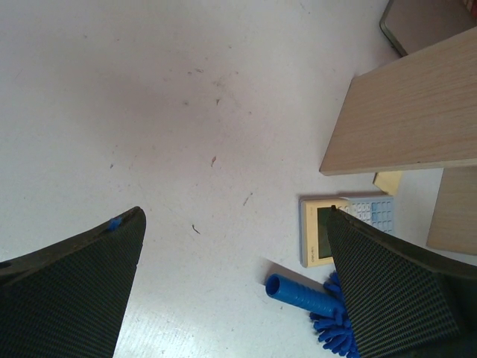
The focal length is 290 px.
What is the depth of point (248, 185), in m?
0.319
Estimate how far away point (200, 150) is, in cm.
29.5
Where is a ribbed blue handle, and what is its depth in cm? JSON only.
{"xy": [280, 289], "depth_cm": 29.6}
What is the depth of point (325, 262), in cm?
34.6
